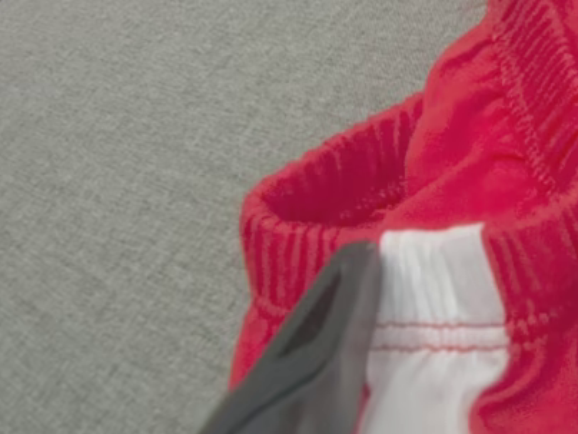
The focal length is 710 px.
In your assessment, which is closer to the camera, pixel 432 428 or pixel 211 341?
pixel 432 428

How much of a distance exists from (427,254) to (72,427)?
0.083m

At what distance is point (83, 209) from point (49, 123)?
0.151ft

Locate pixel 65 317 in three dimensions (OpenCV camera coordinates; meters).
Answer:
(-0.045, 0.021, 0.169)

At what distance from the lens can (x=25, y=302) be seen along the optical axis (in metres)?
0.180

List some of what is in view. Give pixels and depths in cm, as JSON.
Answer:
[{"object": "elastic waistband", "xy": [542, 98], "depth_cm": 11.1}]

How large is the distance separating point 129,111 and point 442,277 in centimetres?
13.0

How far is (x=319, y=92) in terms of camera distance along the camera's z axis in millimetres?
171

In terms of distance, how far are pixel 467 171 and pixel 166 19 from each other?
144 mm

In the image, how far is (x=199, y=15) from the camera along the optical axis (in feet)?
0.739

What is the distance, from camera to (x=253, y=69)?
0.191 metres

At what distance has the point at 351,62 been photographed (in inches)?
6.81

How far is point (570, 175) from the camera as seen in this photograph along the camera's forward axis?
101mm

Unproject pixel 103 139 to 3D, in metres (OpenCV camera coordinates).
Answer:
(-0.046, -0.020, 0.204)

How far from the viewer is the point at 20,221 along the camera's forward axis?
20.1 cm

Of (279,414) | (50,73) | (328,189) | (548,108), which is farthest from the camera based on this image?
(50,73)

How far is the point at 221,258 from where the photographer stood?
152 millimetres
